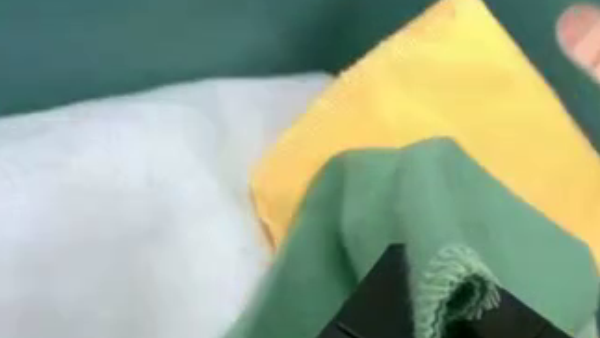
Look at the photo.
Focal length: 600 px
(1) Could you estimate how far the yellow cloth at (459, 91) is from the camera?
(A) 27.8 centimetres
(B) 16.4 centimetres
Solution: B
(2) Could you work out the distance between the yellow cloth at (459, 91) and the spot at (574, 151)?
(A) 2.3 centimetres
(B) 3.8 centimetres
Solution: B
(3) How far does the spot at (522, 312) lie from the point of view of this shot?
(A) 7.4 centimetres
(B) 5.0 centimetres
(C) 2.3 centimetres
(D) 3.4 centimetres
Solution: A
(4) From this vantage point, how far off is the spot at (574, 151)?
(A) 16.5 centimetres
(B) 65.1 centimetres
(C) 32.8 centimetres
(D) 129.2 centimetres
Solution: A
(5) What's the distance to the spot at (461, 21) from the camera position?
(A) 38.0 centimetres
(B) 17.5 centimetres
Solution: B
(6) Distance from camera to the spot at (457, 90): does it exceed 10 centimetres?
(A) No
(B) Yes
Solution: B
